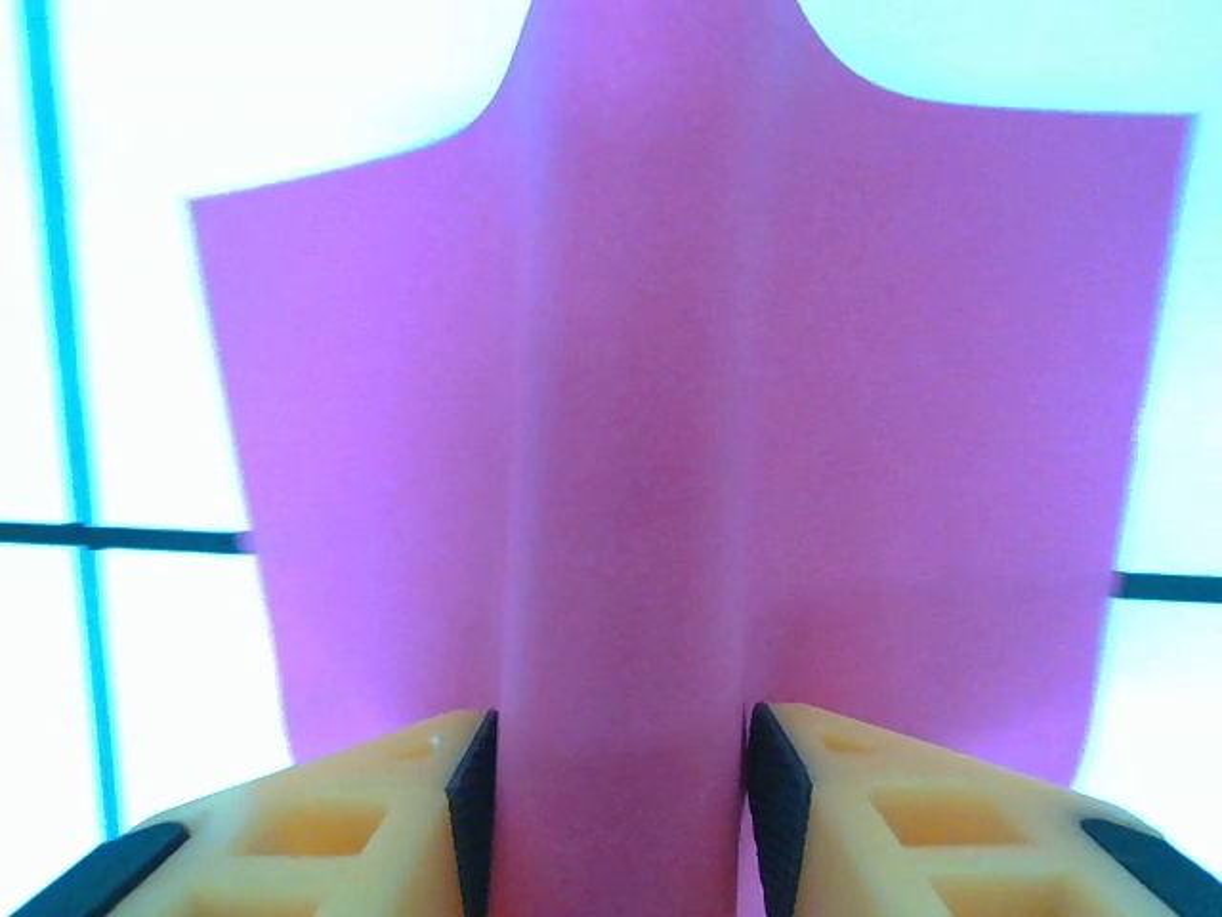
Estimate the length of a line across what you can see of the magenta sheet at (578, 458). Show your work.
Real size ≈ 13.3 cm
Opposite edges: (241, 458), (1127, 458)
Apparent size = 1127 − 241 = 886 px
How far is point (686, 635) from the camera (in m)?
0.08
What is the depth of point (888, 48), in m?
0.10
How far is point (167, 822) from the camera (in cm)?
6.5
